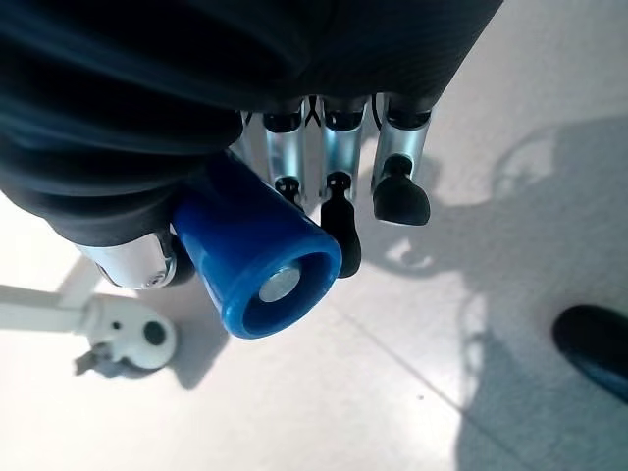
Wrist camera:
**Question:** How far does pixel (x=271, y=127) lie from the point of view of this shot? Use cm.
**Answer:** 12.6 centimeters

**Question:** Could you work out the distance between pixel (x=271, y=127) and pixel (x=148, y=259)? Use cm.
**Answer:** 7.0 centimeters

**Question:** pixel (x=73, y=207) or pixel (x=348, y=127) nearer to camera
**Answer:** Pixel (x=73, y=207)

**Question:** What is the distance between the camera and pixel (x=466, y=401)? Use cm.
**Answer:** 36.2 centimeters

**Question:** Pick the nearer of pixel (x=435, y=382) and pixel (x=37, y=184).
**Answer:** Pixel (x=37, y=184)

**Question:** How far apart, point to point, are pixel (x=466, y=401) and pixel (x=73, y=207)? Use cm.
**Answer:** 42.4 centimeters

**Question:** what is distance of pixel (x=148, y=259) to the camera
Use cm.
**Answer:** 11.0 centimeters

